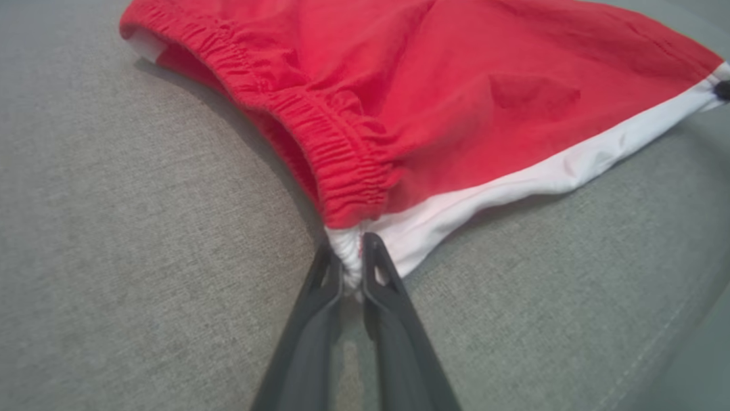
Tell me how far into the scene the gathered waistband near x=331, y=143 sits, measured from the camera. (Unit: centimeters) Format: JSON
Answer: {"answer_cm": 11.0}
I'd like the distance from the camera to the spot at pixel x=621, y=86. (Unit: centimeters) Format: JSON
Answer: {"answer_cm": 20.8}
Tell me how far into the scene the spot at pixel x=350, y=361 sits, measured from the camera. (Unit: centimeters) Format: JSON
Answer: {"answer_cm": 11.2}
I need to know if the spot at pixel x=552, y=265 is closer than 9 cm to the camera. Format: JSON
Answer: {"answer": false}
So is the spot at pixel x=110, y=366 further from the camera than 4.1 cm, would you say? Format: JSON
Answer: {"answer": true}
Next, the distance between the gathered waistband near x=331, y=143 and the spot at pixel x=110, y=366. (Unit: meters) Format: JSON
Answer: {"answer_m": 0.096}
